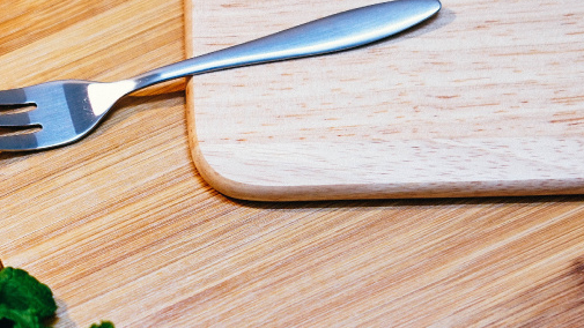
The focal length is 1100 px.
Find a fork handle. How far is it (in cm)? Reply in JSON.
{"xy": [304, 38], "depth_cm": 30.7}
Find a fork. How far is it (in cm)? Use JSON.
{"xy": [96, 97], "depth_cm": 30.9}
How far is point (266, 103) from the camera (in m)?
0.304
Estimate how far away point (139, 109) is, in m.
0.315
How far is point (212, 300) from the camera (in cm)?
29.2
